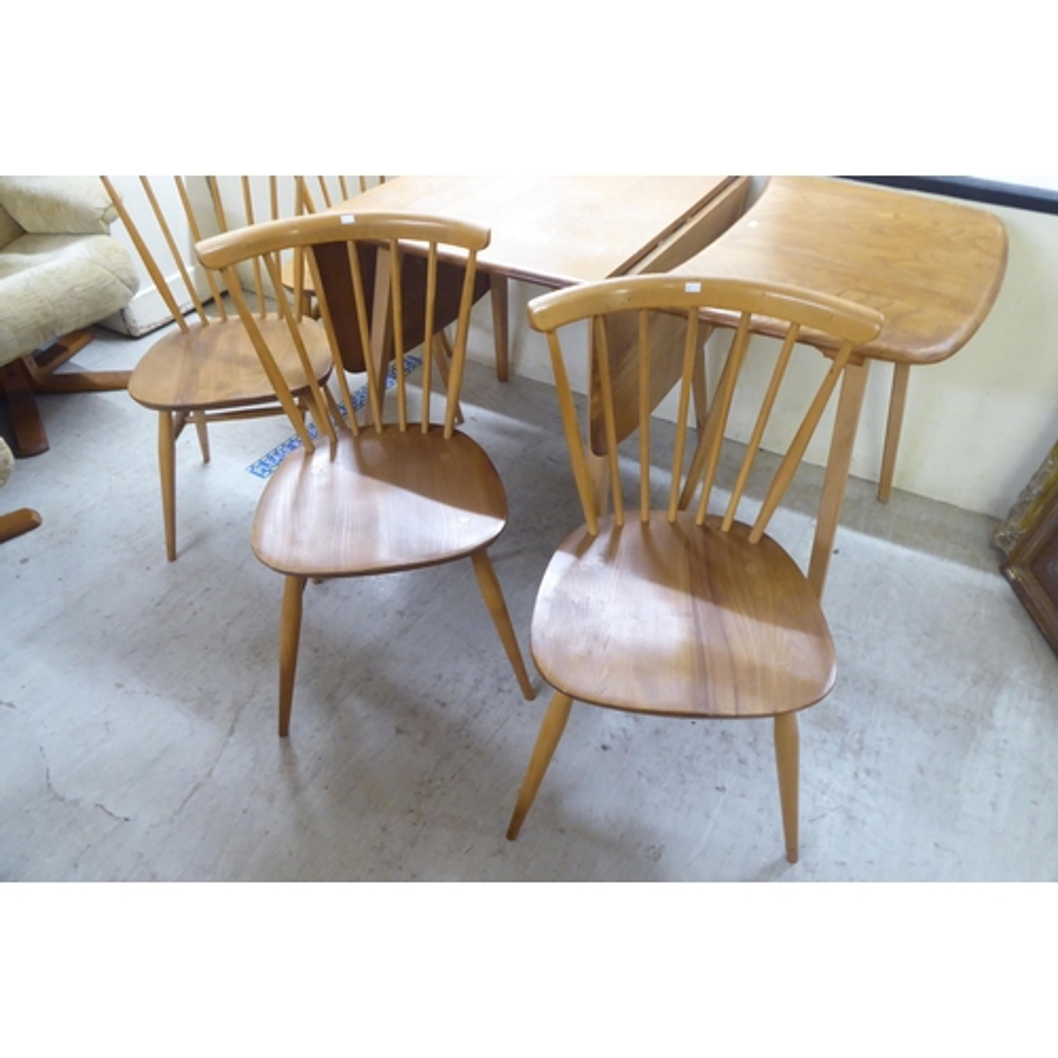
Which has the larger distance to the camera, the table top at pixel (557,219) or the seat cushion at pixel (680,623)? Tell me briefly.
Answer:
It would be the table top.
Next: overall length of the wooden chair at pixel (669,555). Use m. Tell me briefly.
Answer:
I'd guess 0.79 m.
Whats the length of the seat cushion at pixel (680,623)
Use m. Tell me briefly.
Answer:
0.41 m, roughly.
